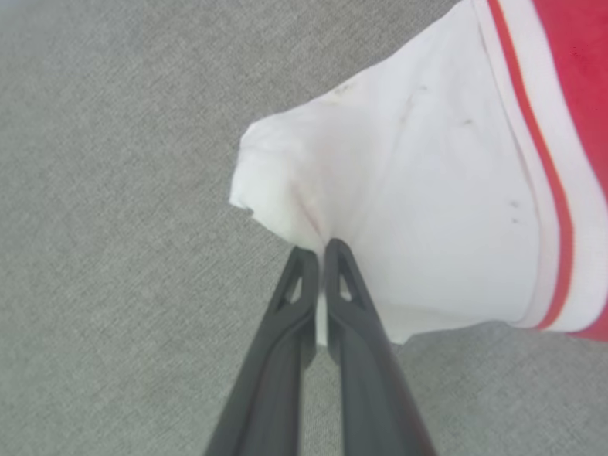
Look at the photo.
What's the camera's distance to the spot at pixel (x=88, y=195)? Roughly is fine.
Close to 21 cm.
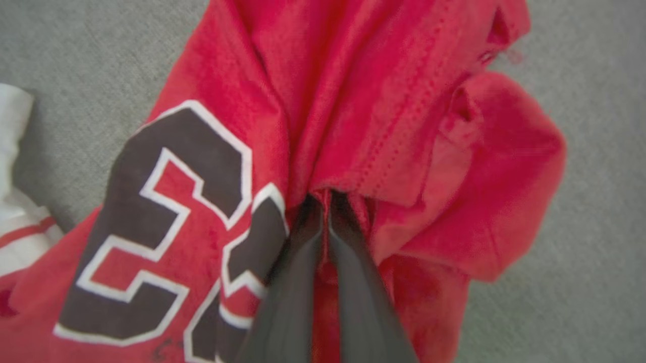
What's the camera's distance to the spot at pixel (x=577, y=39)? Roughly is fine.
Close to 11 cm.
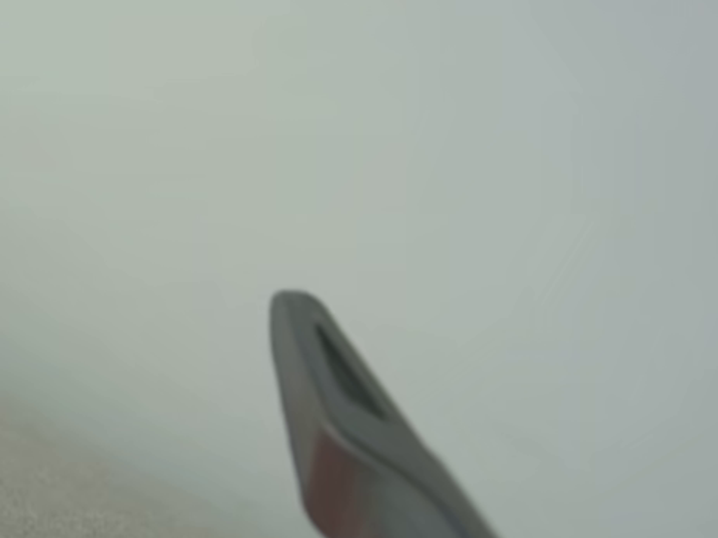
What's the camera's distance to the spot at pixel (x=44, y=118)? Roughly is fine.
Close to 54 cm.
